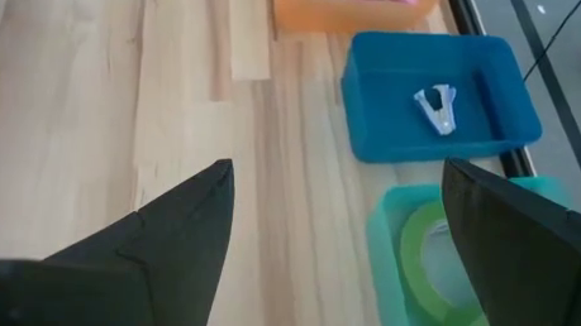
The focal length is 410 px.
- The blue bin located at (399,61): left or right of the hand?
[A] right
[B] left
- A
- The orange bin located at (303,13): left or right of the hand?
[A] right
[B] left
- B
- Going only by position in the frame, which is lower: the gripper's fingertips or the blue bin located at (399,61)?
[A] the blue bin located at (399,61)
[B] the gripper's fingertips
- B
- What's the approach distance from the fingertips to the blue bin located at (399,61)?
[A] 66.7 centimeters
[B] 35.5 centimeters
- B
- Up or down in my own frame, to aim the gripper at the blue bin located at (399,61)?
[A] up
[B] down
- B
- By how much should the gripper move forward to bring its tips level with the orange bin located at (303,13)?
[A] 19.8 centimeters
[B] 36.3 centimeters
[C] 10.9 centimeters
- B
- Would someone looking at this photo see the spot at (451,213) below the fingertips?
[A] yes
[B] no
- A
